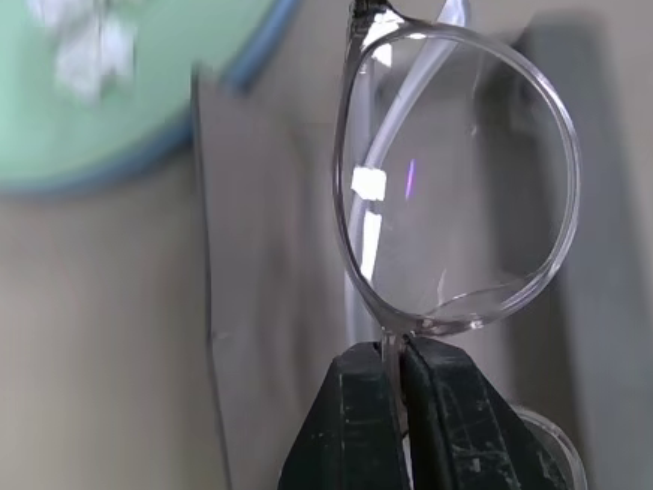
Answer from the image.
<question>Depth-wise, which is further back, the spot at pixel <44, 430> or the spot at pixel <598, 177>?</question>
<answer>The spot at pixel <44, 430> lies farther out.</answer>
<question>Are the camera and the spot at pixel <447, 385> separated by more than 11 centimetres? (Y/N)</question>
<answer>N</answer>
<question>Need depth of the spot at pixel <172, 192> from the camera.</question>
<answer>Around 19.4 centimetres.</answer>
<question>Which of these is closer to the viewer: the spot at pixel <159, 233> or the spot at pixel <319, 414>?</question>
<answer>The spot at pixel <319, 414> is closer to the camera.</answer>
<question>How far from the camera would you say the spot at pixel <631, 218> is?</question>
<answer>The depth is 12.6 centimetres.</answer>
